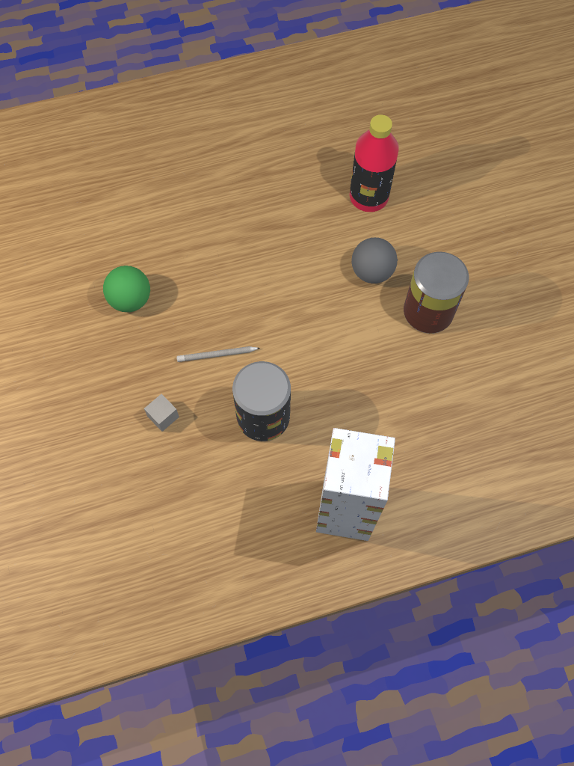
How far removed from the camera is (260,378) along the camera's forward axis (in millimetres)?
1033

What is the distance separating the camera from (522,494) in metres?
1.090

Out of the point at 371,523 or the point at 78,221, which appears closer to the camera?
the point at 371,523

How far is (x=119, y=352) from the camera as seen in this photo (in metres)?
1.167

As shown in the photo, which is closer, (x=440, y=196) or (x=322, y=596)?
(x=322, y=596)

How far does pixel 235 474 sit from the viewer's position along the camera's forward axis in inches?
43.25

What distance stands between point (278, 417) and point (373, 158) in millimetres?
399

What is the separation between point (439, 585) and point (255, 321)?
2.799ft

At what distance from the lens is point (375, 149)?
3.746 ft

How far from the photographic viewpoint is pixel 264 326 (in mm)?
1184

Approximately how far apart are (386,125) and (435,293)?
0.246 m

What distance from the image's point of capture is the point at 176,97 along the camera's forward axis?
1346mm

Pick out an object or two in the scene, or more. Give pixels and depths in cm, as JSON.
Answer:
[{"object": "block", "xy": [161, 412], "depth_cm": 109.9}, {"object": "can", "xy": [435, 292], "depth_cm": 108.3}]

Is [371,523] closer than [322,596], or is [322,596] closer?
[371,523]

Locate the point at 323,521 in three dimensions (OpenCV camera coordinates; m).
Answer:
(0.045, 0.172, 1.008)

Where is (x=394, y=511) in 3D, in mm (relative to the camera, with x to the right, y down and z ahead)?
(142, 170, 1081)

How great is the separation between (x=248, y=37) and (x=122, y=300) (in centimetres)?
148.8

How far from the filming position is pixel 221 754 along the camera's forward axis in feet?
5.310
